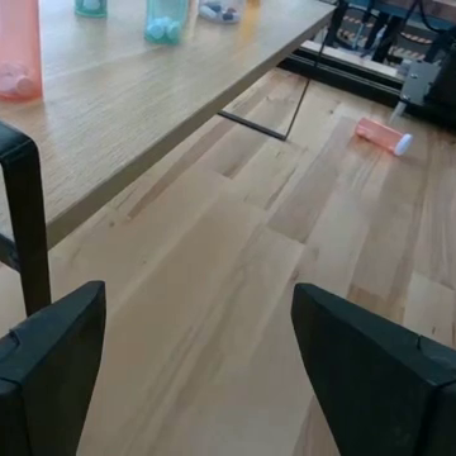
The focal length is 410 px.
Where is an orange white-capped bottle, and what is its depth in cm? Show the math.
Position in the image: (397, 141)
Endpoints: (356, 126), (406, 146)
Span in the image = √((406 - 356)² + (146 - 126)²) = 54 px
True span ≈ 6.4 cm
Distance from the camera = focal length × true span / span in the image = 410 × 6.4 / 54 = 48.6 cm
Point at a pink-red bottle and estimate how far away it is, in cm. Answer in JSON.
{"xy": [19, 75], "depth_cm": 17.6}
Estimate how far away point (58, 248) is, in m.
0.312
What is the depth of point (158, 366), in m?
0.254
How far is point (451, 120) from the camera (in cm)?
55.6
